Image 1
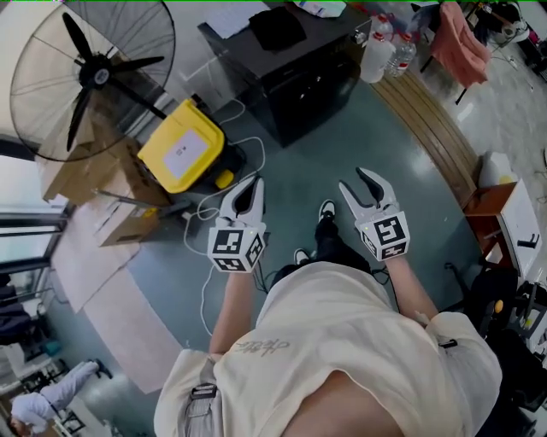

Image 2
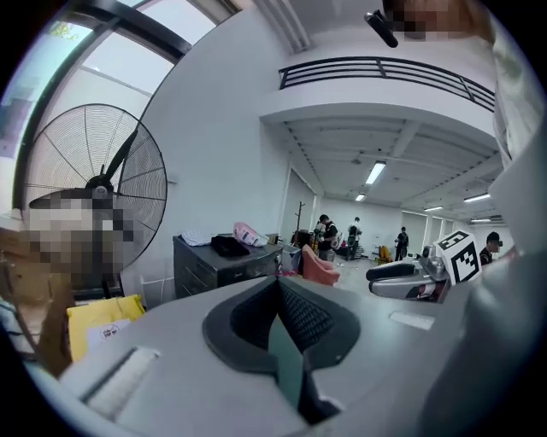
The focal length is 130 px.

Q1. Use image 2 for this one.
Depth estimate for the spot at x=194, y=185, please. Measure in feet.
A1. 3.2 feet

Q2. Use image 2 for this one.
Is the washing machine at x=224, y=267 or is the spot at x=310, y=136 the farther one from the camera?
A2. The spot at x=310, y=136

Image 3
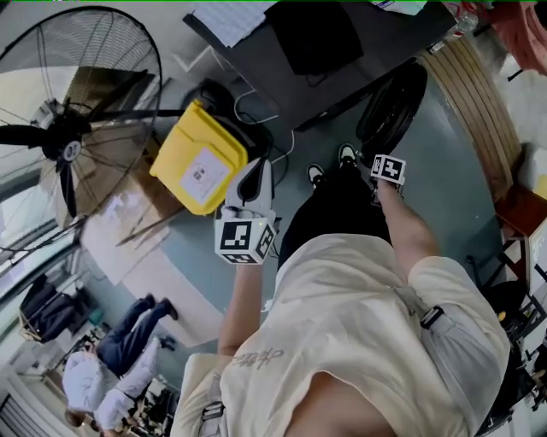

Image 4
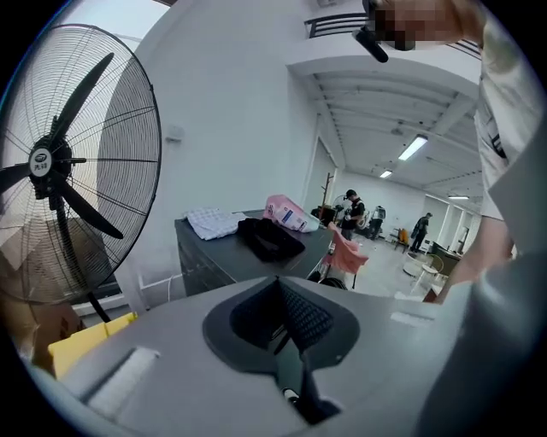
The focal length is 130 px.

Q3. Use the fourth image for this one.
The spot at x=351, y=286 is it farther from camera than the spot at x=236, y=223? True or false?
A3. True

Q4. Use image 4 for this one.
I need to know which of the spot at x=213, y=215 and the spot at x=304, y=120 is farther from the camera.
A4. The spot at x=304, y=120

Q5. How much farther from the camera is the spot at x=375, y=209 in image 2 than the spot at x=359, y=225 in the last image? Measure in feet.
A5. 7.1 feet

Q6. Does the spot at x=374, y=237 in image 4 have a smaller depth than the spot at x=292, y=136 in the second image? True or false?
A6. False

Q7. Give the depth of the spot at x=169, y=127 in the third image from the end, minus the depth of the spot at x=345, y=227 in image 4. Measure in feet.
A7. -5.9 feet

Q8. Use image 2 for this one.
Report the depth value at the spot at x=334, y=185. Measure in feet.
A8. 14.8 feet

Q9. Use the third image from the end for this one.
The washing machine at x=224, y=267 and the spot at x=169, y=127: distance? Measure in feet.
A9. 3.5 feet

